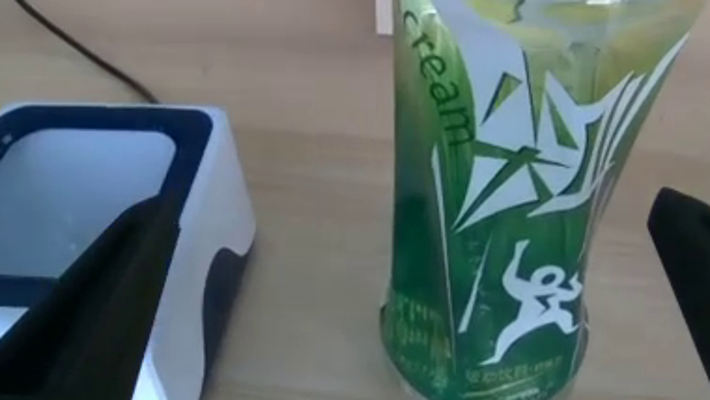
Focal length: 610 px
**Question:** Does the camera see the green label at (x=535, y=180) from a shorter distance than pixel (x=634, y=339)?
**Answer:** yep

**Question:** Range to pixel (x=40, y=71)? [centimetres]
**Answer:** roughly 39.6 centimetres

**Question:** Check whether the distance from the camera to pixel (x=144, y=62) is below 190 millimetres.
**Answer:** nope

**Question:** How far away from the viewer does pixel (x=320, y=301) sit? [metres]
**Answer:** roughly 0.242 metres

